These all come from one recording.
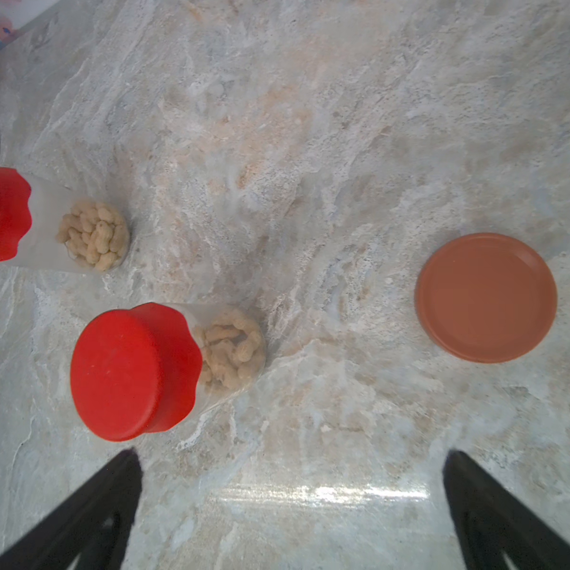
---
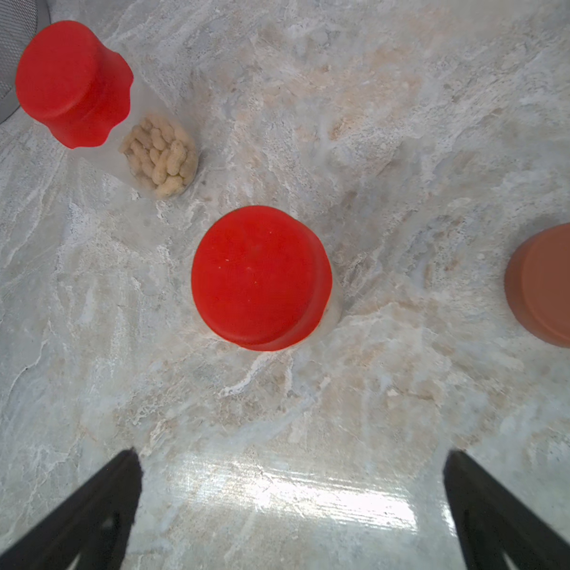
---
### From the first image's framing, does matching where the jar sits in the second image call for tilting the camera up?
No

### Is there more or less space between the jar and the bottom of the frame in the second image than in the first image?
More

